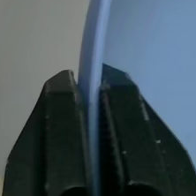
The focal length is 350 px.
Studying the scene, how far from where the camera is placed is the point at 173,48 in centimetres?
13.2

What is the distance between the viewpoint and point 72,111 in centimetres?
7.1

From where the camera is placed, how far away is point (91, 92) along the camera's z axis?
0.257 feet

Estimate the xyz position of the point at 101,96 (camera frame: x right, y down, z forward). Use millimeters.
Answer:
(1, 0, 77)

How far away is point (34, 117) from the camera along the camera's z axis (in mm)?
73

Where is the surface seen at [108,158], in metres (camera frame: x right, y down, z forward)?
(0.002, 0.012, 0.072)

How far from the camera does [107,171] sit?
0.072m

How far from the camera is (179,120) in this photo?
134 millimetres

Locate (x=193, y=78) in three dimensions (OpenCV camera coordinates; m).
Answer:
(0.036, -0.008, 0.139)

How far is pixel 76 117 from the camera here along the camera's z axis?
7.0 cm

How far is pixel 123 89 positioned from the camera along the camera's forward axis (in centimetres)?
7.7

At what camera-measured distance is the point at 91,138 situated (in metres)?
0.077
